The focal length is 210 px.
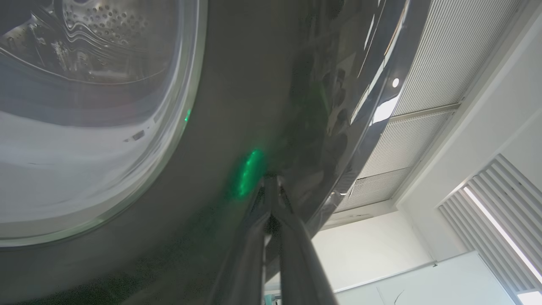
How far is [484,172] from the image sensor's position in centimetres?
175.5

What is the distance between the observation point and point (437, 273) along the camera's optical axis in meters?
1.228

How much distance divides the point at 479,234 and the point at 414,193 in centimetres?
76.2

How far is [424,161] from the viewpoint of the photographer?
2298mm

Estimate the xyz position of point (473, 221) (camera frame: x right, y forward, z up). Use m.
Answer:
(1.906, 1.865, -0.542)

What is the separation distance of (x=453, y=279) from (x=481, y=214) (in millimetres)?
1037

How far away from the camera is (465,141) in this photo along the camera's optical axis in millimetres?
1854

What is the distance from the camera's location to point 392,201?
285.6 cm

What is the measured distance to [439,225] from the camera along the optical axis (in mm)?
2202

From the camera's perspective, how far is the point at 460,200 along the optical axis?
198.4 cm

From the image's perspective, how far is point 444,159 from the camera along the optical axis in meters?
2.084

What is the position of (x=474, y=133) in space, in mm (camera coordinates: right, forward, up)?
(1815, 1769, 273)

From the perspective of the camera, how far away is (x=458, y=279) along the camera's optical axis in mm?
1194

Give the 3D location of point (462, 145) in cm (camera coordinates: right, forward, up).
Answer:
(180.6, 188.4, 18.0)
